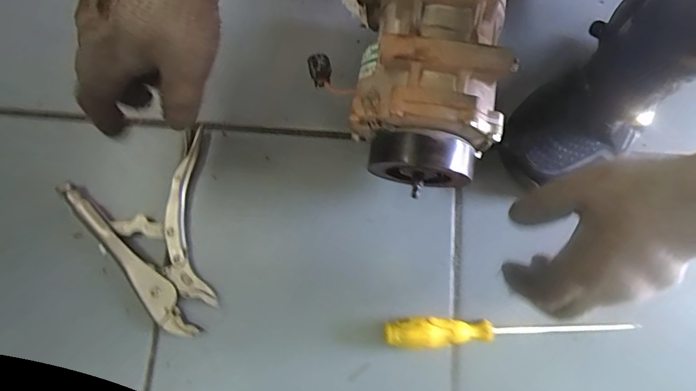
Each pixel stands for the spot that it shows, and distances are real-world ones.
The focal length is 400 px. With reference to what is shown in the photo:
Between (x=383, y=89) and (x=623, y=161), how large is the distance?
18.2 centimetres

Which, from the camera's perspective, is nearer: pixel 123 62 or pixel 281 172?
pixel 123 62

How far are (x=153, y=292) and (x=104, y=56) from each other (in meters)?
0.227

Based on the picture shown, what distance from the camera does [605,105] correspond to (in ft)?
1.248

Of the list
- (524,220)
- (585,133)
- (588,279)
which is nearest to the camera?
(588,279)

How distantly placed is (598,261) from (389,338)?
193 mm

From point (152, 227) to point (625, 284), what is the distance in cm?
41.2

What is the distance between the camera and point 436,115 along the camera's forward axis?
0.320 m

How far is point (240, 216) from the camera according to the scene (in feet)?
1.397

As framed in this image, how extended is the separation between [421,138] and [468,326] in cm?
18.9

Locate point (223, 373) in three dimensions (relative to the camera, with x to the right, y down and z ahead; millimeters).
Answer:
(-124, 177, 396)

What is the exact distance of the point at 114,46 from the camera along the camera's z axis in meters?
0.278

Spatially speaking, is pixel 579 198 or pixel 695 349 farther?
pixel 695 349

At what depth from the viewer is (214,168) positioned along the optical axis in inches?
17.23

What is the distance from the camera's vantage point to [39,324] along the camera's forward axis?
1.070 metres

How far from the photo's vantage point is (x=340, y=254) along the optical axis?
0.440 meters

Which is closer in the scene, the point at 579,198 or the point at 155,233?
the point at 579,198

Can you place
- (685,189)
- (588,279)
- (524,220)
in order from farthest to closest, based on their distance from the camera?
(524,220) > (588,279) > (685,189)

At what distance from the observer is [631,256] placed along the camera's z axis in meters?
0.256

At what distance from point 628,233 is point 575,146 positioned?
0.544ft

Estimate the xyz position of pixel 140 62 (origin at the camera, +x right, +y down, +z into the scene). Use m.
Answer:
(-0.146, -0.093, 0.280)

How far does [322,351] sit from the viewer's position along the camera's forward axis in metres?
0.404

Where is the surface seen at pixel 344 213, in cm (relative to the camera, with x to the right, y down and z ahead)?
(-0.4, 2.0, 44.3)
